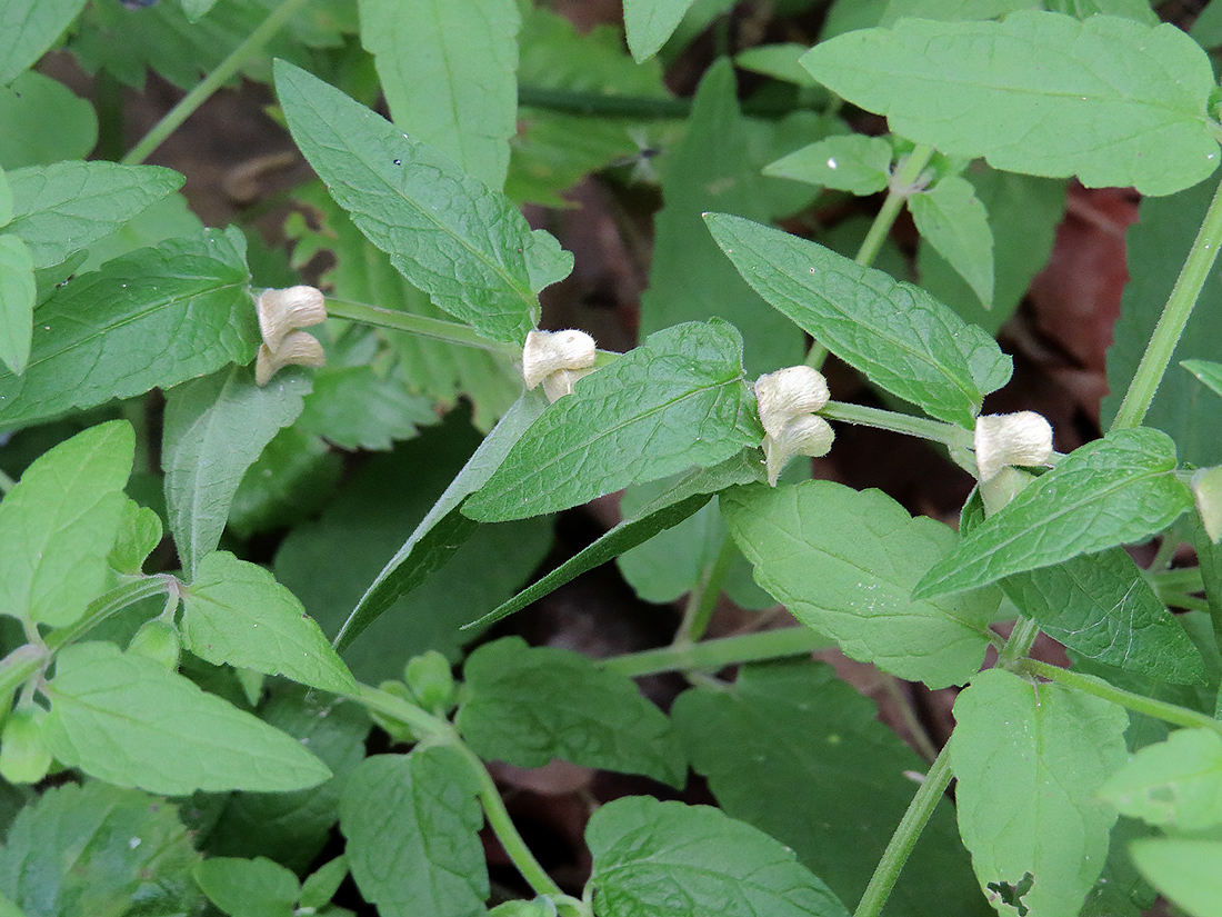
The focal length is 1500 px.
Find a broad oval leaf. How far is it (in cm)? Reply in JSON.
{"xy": [869, 319], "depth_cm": 9.7}
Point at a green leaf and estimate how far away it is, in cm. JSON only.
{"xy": [1038, 95], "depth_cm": 9.7}
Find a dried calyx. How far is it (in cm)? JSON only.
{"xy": [792, 417], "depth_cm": 9.9}
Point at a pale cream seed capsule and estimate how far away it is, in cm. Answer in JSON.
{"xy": [1011, 441], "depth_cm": 9.6}
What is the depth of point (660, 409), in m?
0.095
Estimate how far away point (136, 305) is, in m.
0.103
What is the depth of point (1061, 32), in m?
0.097
